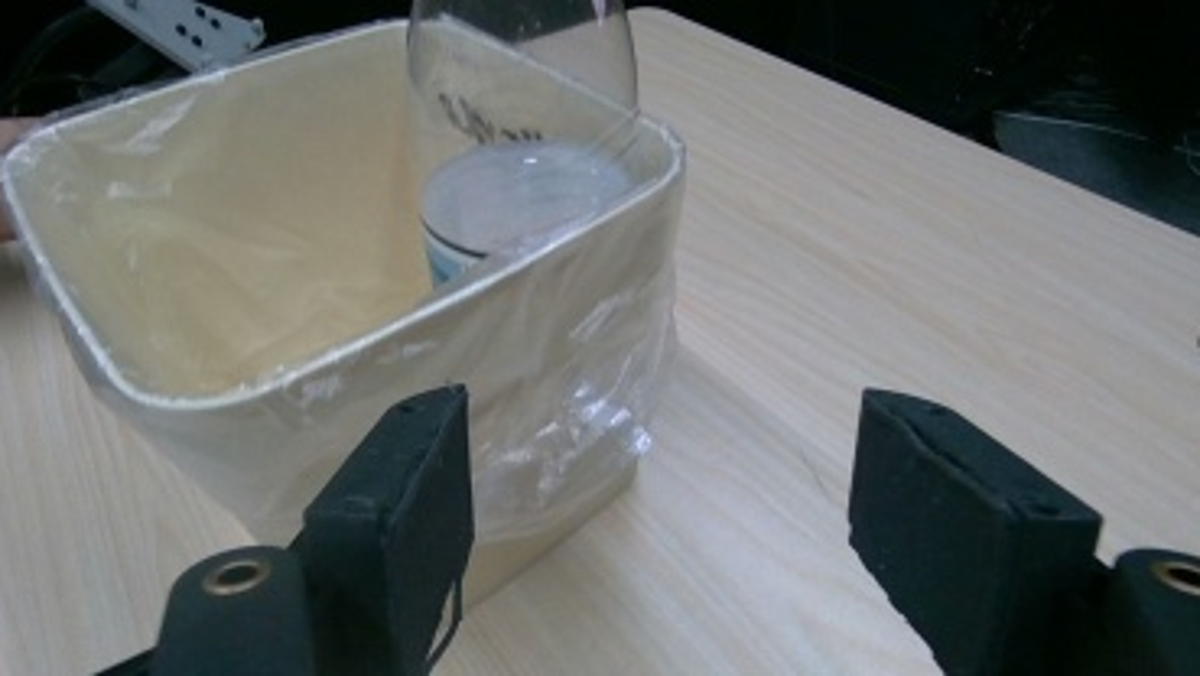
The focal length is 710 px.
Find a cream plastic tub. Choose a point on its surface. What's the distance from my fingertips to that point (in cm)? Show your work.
Where the fingertips would meet: at (656, 430), depth ≈ 11.2 cm
Cream plastic tub: at (216, 216), depth ≈ 26.1 cm
Forward = object depth - fingertip depth = 26.1 - 11.2 = 14.9 cm
Right of the fingertips ≈ -15.1 cm
Down from the fingertips ≈ -7.1 cm
Total distance = √(forward² + right² + down²) = √(14.9² + (-15.1)² + (-7.1)²) = 22.4 cm
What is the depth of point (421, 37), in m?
0.173
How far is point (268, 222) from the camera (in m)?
0.277
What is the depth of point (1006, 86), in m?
1.750
